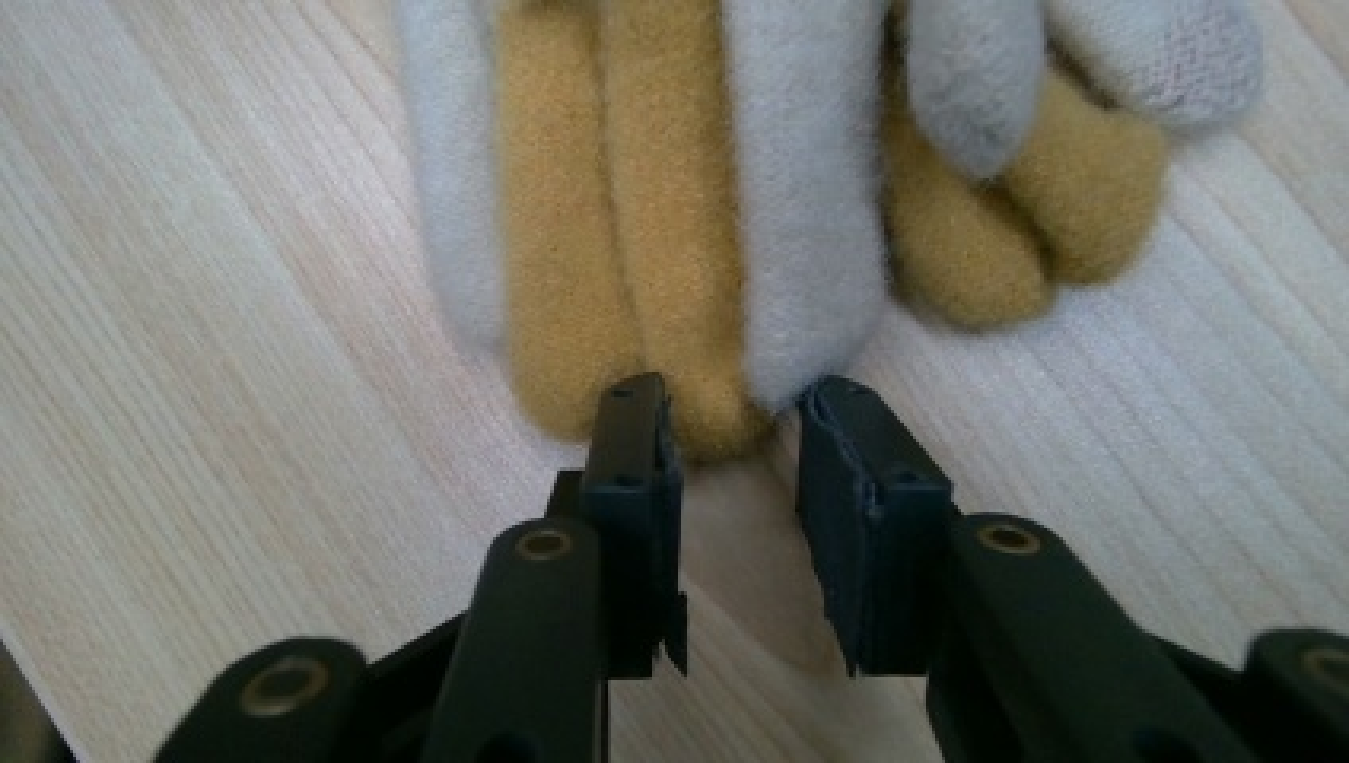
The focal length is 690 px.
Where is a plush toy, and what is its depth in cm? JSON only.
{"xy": [704, 160], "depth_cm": 10.3}
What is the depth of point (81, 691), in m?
0.120
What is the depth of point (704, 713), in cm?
11.0
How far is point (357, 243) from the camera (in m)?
0.116
